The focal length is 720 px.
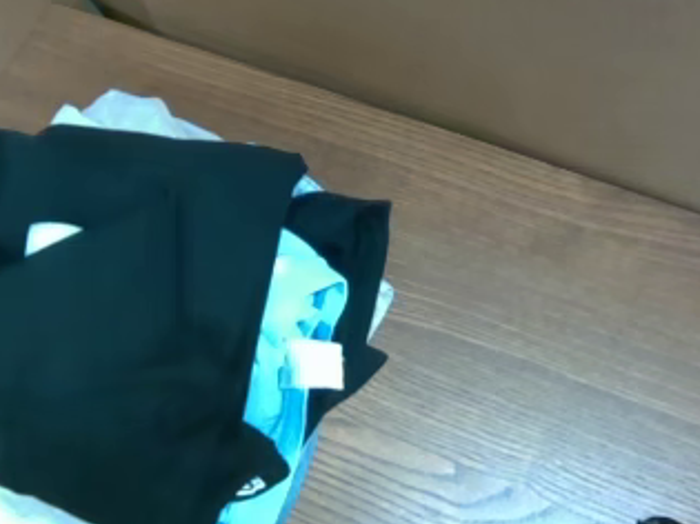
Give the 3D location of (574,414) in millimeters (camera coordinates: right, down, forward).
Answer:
(156, 107, 520)

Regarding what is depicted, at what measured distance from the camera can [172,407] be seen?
331 mm

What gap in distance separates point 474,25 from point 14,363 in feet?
1.155

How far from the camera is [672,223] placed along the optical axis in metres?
0.585

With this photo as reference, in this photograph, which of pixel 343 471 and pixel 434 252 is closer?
pixel 343 471

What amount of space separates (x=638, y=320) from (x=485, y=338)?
115 millimetres

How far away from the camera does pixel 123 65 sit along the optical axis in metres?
0.629

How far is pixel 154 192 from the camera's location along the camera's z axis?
357 millimetres

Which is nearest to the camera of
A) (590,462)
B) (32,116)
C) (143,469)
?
(143,469)

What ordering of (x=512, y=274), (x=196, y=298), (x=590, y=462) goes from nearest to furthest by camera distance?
(x=196, y=298), (x=590, y=462), (x=512, y=274)

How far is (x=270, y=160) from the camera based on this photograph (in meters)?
0.383

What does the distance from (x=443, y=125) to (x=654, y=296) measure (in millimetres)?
211

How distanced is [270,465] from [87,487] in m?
0.086

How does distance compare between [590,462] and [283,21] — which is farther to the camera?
[283,21]

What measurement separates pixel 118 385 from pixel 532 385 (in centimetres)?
31.2

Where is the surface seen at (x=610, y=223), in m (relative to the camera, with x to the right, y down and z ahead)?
(0.201, -0.030, 0.583)

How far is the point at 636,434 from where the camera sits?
51.7cm

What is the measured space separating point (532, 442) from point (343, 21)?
1.085 ft

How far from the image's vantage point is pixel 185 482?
0.325 m

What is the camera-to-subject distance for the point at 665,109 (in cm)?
49.4

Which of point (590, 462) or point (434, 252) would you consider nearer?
point (590, 462)

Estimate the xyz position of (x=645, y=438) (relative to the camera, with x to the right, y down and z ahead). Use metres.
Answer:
(0.204, 0.123, 0.516)

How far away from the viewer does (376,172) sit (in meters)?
0.593
